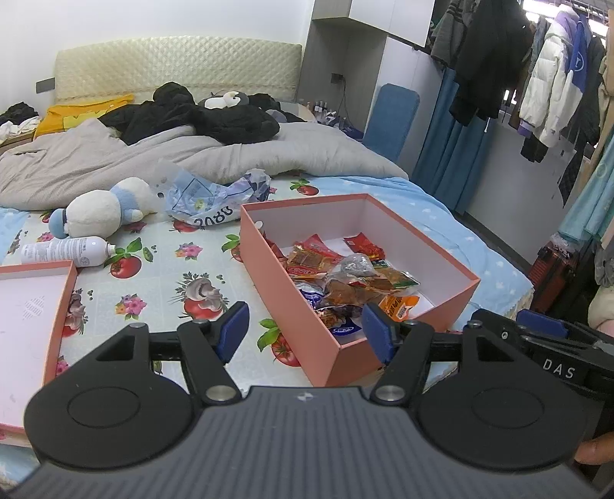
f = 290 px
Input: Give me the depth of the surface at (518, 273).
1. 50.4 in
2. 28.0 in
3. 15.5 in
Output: 2. 28.0 in
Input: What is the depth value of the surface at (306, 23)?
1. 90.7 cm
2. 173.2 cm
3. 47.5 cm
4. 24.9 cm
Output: 2. 173.2 cm
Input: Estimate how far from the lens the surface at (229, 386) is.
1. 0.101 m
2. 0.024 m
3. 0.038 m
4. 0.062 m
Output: 4. 0.062 m
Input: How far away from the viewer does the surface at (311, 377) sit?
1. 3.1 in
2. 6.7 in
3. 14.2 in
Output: 3. 14.2 in
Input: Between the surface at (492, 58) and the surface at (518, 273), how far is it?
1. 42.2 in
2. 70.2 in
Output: 1. 42.2 in
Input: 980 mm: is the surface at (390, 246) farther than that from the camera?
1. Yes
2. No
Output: 2. No
